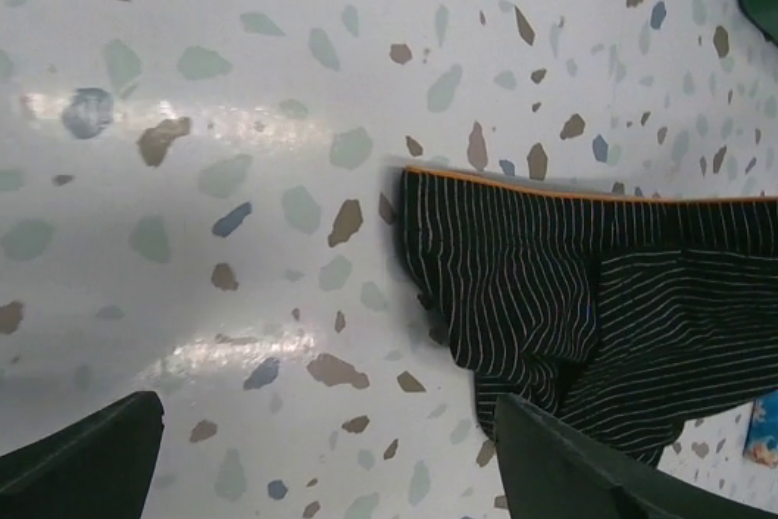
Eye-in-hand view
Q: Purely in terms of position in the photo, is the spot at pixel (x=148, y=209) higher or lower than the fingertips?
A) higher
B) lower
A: A
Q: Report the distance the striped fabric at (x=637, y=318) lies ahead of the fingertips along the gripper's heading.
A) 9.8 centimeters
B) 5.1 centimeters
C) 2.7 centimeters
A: A
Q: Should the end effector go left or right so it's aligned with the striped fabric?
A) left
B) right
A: B
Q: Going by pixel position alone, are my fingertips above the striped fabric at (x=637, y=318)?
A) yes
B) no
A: B
